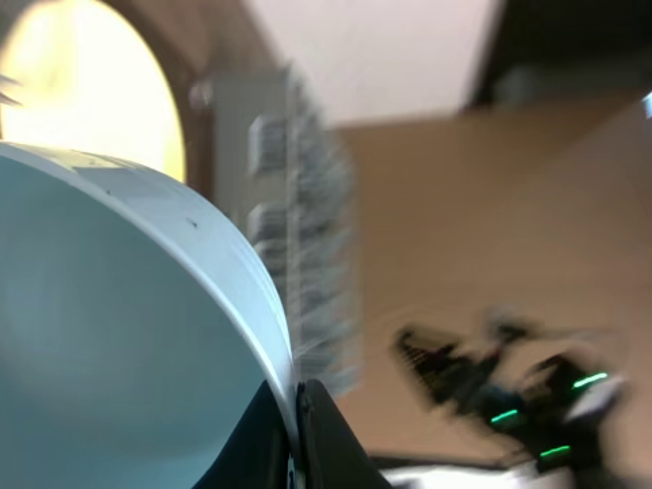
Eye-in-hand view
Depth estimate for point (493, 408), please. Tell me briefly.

Point (493, 408) has a depth from the camera of 50.3 centimeters.

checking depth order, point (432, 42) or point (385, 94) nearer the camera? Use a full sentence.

Of point (432, 42) and point (385, 94), the lower depth value goes to point (432, 42).

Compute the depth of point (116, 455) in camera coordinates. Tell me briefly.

Point (116, 455) lies at roughly 12.7 centimeters from the camera.

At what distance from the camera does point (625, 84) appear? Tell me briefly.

The distance between the lens and point (625, 84) is 104.5 centimeters.

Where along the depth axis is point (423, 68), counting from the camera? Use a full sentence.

As far as I can tell, point (423, 68) is 92.9 centimeters from the camera.

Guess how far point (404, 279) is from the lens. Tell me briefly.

The depth at point (404, 279) is 108.9 centimeters.

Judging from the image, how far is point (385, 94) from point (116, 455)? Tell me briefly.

Straight-line distance, point (385, 94) to point (116, 455): 100.5 centimeters.

